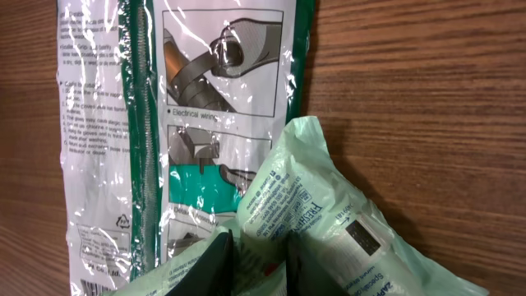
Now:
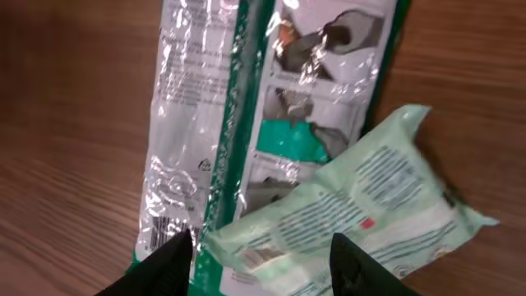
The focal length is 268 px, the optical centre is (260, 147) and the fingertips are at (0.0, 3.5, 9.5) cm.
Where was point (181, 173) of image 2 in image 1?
[99, 232]
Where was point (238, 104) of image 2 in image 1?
[143, 150]
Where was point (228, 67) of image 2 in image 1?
[125, 108]
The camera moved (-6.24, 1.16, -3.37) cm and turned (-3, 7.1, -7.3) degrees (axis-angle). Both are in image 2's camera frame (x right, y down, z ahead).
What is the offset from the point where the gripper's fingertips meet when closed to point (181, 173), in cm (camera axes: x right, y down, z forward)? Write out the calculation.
Match in image 1: (99, 232)
Lens distortion: small
With the camera's turn undone = (99, 232) rotated by (3, -7.1, 7.3) degrees = (43, 199)
Parallax in x = 43 − 181 = -138 px
Pixels from centre = 43 − 260 = -217 px
Depth = (focal length × move right − pixels from centre × move ahead) ÷ parallax = (268 × (-6.24) − (-217) × (-3.37)) ÷ (-138) = (-1672.32 − 731.29) ÷ (-138) = -2403.61 ÷ (-138) = 17.4 cm
Right of the camera = (x − centre x) × depth ÷ focal length = (181 − 260) × 17.4 ÷ 268 = -5.1 cm
Down from the camera = (y − centre y) × depth ÷ focal length = (173 − 147) × 17.4 ÷ 268 = 1.7 cm
Offset = (right, down, depth) − fingertips = (-5.1, 1.7, 17.4) − (0.0, 3.5, 9.5) = (-5.1, -1.8, 7.9) cm
Would closing now pinch that exact spot? no
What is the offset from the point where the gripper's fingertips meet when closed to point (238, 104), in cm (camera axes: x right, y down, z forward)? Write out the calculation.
Match in image 1: (143, 150)
Lens distortion: small
With the camera's turn undone = (143, 150) rotated by (3, -7.1, 7.3) degrees = (102, 118)
Parallax in x = 102 − 238 = -136 px
Pixels from centre = 102 − 260 = -158 px
Depth = (focal length × move right − pixels from centre × move ahead) ÷ parallax = (268 × (-6.24) − (-158) × (-3.37)) ÷ (-136) = (-1672.32 − 532.46) ÷ (-136) = -2204.78 ÷ (-136) = 16.2 cm
Right of the camera = (x − centre x) × depth ÷ focal length = (238 − 260) × 16.2 ÷ 268 = -1.3 cm
Down from the camera = (y − centre y) × depth ÷ focal length = (104 − 147) × 16.2 ÷ 268 = -2.6 cm
Offset = (right, down, depth) − fingertips = (-1.3, -2.6, 16.2) − (0.0, 3.5, 9.5) = (-1.3, -6.1, 6.7) cm
Would closing now pinch that exact spot? no
